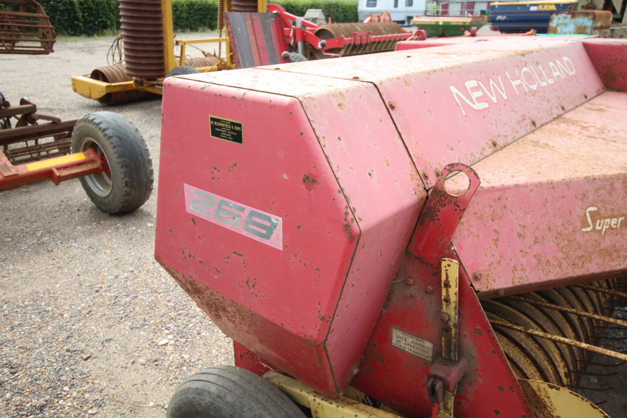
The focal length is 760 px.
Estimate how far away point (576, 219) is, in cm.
193.0
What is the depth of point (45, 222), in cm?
400.1
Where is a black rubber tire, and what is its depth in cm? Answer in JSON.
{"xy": [118, 160], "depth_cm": 375.6}
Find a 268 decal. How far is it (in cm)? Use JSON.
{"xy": [234, 216], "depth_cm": 174.8}
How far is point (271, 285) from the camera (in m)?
1.73
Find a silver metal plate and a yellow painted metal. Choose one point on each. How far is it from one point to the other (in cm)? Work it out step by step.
Silver metal plate: at (412, 344), depth ≈ 181.6 cm
Yellow painted metal: at (450, 308), depth ≈ 170.6 cm
Gap across the image ≈ 12.2 cm
Depth gap = 181.6 - 170.6 = 11.0 cm
Distance = √(gap across the image² + depth gap²) = √(12.2² + 11.0²) = 16.4 cm
